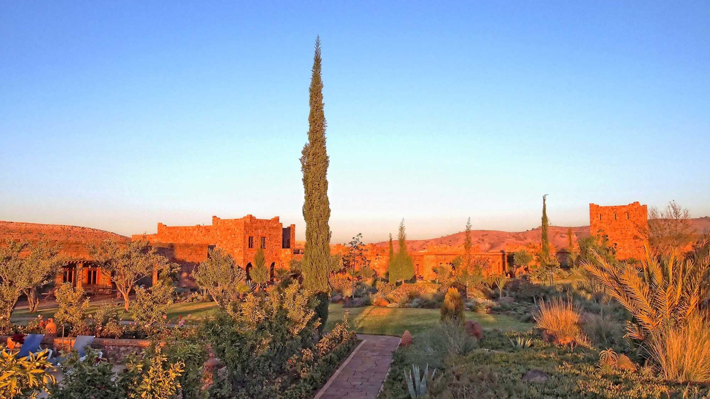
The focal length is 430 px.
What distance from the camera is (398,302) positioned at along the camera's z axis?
63.6ft

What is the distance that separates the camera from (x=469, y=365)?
7.82 metres

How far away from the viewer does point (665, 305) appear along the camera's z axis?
6977 mm

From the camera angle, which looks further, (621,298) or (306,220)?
(306,220)

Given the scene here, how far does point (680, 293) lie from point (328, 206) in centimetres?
892

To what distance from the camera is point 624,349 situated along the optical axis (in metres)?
8.35

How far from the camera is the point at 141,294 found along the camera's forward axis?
11.0 metres

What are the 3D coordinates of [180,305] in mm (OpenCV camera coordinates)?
(-8120, 4940, 19828)

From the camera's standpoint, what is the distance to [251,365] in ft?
23.0

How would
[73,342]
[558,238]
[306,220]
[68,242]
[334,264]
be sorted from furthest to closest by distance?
[558,238]
[68,242]
[334,264]
[306,220]
[73,342]

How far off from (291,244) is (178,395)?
106 ft

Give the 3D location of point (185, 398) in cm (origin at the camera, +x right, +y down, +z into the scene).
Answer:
(-178, 209, 449)

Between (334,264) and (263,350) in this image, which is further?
(334,264)

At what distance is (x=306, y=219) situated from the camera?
43.3 feet

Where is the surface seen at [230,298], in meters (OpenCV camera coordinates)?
(-3.67, 2.92, 12.53)

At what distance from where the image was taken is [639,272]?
8336 millimetres

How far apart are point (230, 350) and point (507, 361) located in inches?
205

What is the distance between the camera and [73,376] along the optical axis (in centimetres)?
405

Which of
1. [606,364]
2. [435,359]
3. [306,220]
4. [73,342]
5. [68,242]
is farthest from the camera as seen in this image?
[68,242]

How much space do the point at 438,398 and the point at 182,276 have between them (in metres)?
23.9

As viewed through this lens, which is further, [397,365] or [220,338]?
[397,365]

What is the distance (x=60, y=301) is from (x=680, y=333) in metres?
14.0

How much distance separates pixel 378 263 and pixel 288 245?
8.17m
